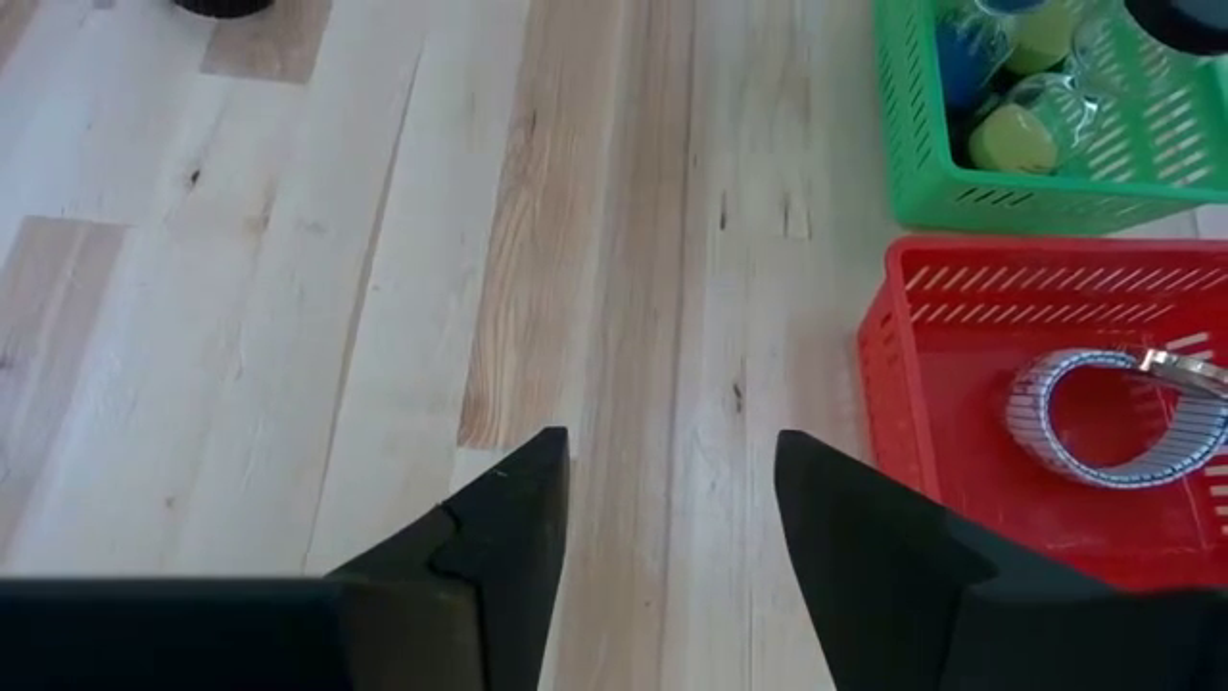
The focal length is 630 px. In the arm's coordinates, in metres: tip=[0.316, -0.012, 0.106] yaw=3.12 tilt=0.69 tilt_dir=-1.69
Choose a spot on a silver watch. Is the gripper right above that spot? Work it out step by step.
Silver watch: at (1182, 452)
Going straight down, the gripper lands at: (616, 509)
Offset right in the picture ≈ 0.198 m
Offset up in the picture ≈ 0.019 m
Picture right, in the arm's axes = (cos(yaw), sin(yaw)) = (cos(3.12), sin(3.12)) = (-1.000, 0.022)
Picture up, in the arm's axes = (-sin(yaw), cos(yaw)) = (-0.022, -1.000)
Move = offset right × picture right + offset up × picture up = 0.198 × (-1.000, 0.022) + 0.019 × (-0.022, -1.000) = (-0.198, -0.015) m
New position = tip + move = (0.316, -0.012) + (-0.198, -0.015) = (0.118, -0.027) m
Length of the move = √((-0.198)² + (-0.015)²) = 0.199 m
Lined up (within 0.02 m)? 0.199 ≥ 0.02, so no
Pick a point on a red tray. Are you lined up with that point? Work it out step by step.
Red tray: at (987, 304)
Going straight down, the gripper lands at: (616, 509)
Offset right in the picture ≈ 0.135 m
Offset up in the picture ≈ 0.073 m
Picture right, in the arm's axes = (cos(yaw), sin(yaw)) = (cos(3.12), sin(3.12)) = (-1.000, 0.022)
Picture up, in the arm's axes = (-sin(yaw), cos(yaw)) = (-0.022, -1.000)
Move = offset right × picture right + offset up × picture up = 0.135 × (-1.000, 0.022) + 0.073 × (-0.022, -1.000) = (-0.137, -0.070) m
New position = tip + move = (0.316, -0.012) + (-0.137, -0.070) = (0.179, -0.082) m
Length of the move = √((-0.137)² + (-0.070)²) = 0.154 m
Lined up (within 0.02 m)? 0.154 ≥ 0.02, so no
